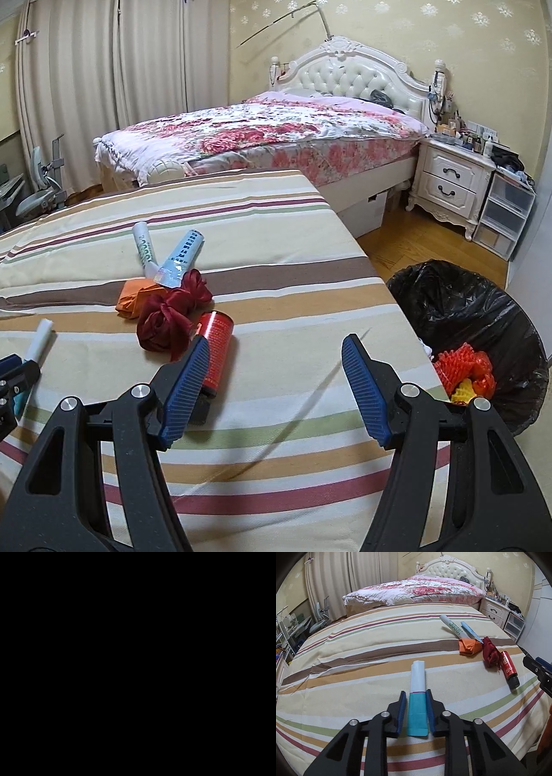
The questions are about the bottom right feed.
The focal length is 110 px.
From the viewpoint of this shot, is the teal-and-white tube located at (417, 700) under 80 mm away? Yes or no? no
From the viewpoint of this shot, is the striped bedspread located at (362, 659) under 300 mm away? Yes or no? yes
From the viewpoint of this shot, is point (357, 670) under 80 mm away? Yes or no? no
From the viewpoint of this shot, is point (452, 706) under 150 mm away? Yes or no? yes
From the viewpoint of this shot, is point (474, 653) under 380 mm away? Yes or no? yes
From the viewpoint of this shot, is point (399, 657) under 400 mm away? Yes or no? yes
